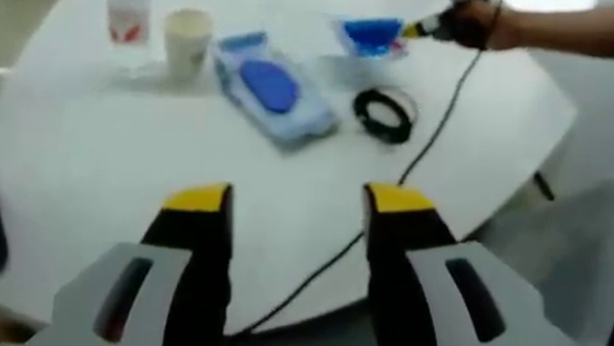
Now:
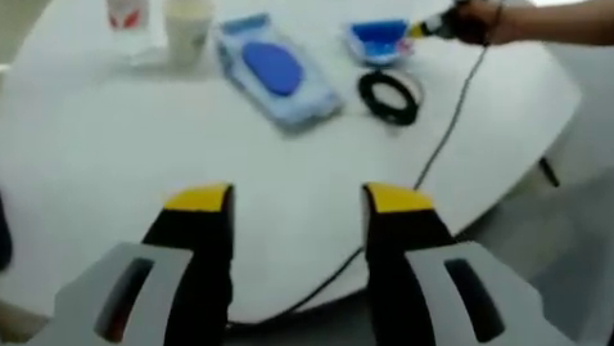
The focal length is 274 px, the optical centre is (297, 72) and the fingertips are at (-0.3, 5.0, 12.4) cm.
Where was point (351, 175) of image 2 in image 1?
[346, 190]
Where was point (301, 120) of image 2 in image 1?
[297, 137]
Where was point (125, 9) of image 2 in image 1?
[126, 23]
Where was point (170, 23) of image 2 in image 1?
[170, 39]
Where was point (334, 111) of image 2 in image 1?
[330, 129]
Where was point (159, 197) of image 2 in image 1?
[157, 203]
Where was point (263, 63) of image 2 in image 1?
[260, 81]
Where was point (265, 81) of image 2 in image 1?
[261, 99]
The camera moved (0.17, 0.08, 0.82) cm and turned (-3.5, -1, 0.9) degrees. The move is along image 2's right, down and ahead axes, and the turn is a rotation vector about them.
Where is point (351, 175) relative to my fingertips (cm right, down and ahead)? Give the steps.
In image 1: (346, 190)
Lens distortion: small
Without the rotation = (346, 190) rotated by (3.5, 1, -0.9) degrees = (351, 170)
Shift in y = 170 - 175 = -5 px, too small to triangulate
Estimated depth: about 29.1 cm
Right of the camera: about 6.1 cm
Down from the camera: about 11.6 cm
From the fingertips = (right, down, depth) - fingertips = (6.1, 11.6, 29.1) - (-0.3, 5.0, 12.4) = (6.4, 6.6, 16.7) cm
If I closed now, would that point be between the fingertips? no
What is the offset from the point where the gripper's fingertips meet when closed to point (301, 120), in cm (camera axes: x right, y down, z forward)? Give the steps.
In image 1: (297, 137)
Lens distortion: small
Without the rotation = (297, 137) rotated by (3.5, 1, -0.9) degrees = (303, 120)
Shift in x = 303 - 301 = 2 px, too small to triangulate
Estimated depth: about 32.1 cm
Right of the camera = (x - centre x) * depth / focal length = (301 - 297) * 32.1 / 274 = 0.5 cm
Down from the camera = (y - centre y) * depth / focal length = (120 - 72) * 32.1 / 274 = 5.6 cm
From the fingertips = (right, down, depth) - fingertips = (0.5, 5.6, 32.1) - (-0.3, 5.0, 12.4) = (0.8, 0.6, 19.7) cm
If I closed now, would that point be between the fingertips? no
